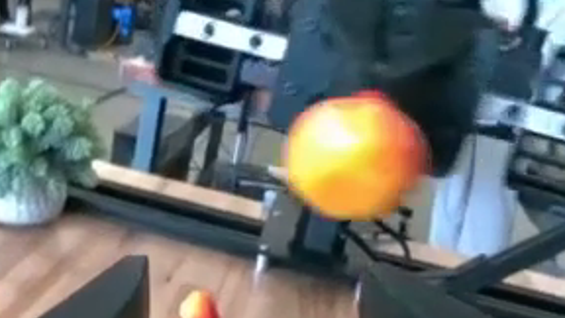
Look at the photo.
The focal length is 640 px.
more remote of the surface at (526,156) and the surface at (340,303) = surface at (340,303)
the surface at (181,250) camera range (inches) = 27.0
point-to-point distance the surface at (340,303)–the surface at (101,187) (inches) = 12.6
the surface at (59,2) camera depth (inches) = 202.8
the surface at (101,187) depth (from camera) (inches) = 29.9
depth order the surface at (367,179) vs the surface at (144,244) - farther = surface at (144,244)
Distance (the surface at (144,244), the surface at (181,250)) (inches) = 1.6
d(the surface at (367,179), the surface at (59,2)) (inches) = 216.6
